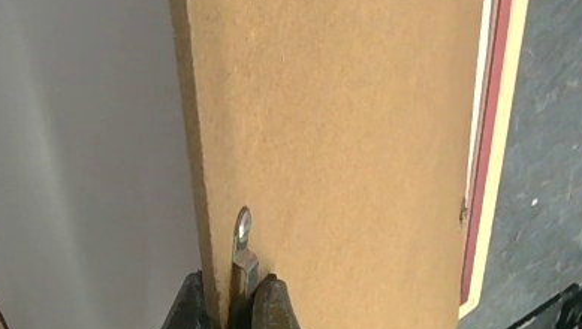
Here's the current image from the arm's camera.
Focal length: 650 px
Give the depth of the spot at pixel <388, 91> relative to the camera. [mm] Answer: Approximately 214 millimetres
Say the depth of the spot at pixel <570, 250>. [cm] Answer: Approximately 64.3 centimetres
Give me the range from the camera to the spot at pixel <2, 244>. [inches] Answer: Approximately 9.7 inches
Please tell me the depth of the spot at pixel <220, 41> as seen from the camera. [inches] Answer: Approximately 4.7 inches
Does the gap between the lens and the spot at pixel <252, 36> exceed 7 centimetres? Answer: Yes
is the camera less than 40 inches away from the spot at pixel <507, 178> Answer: Yes
